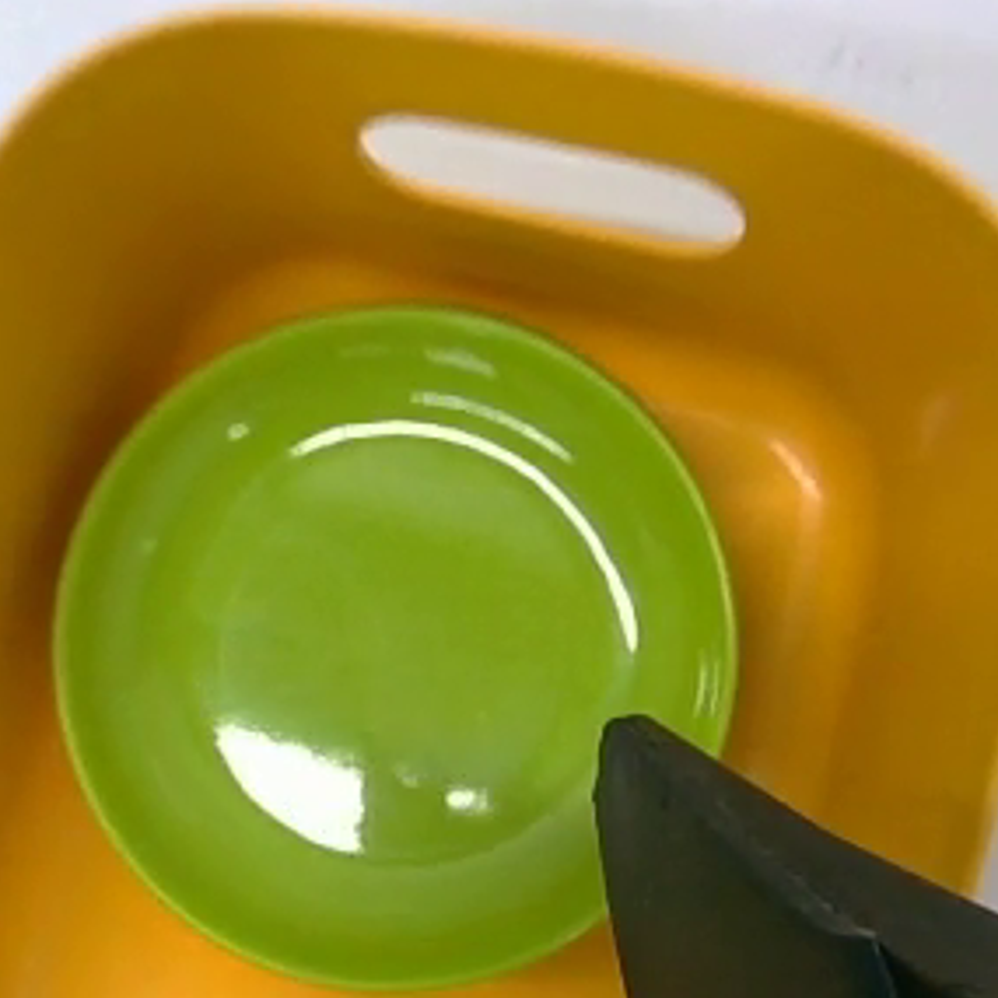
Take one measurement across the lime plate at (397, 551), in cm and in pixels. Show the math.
Physical size ≈ 14.8 cm
Opposite edges: (197, 922), (579, 361)
Apparent size = sqrt((579 - 197)^2 + (922 - 361)^2) = 679 px
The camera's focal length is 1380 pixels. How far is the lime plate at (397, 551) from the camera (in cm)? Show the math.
Distance from the camera = focal length * physical size / apparent size = 1380 * 14.8 / 679 = 30.1 cm
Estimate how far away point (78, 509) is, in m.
0.337
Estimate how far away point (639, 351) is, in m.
0.341
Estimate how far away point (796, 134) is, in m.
0.242
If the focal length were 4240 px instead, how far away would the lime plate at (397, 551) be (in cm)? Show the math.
Distance from the camera = focal length * physical size / apparent size = 4240 * 14.8 / 679 = 92.4 cm
